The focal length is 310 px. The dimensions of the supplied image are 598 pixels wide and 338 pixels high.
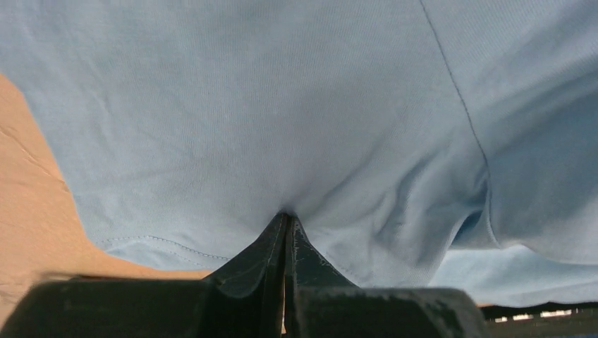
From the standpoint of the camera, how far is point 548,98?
0.313 ft

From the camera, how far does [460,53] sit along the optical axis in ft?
0.289

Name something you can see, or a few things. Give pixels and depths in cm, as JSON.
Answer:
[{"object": "plain blue cloth", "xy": [282, 127], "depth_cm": 10.9}]

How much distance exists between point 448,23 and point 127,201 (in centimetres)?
14.4

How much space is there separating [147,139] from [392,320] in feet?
0.365

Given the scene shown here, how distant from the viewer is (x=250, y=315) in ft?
0.152

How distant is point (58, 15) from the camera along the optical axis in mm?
83

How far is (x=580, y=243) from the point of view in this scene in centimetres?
10.8

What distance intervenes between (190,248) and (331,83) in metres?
0.122

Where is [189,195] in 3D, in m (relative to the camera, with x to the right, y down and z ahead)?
(-0.050, 0.011, 0.135)

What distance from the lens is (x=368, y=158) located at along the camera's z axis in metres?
0.117

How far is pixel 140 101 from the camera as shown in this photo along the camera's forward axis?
0.103 meters

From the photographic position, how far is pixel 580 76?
8.9cm

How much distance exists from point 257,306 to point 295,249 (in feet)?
0.154

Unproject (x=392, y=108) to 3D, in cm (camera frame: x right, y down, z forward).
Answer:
(3.0, -2.1, 10.2)

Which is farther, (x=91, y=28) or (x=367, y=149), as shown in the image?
(x=367, y=149)

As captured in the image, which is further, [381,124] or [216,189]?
[216,189]

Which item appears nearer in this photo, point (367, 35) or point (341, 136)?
point (367, 35)
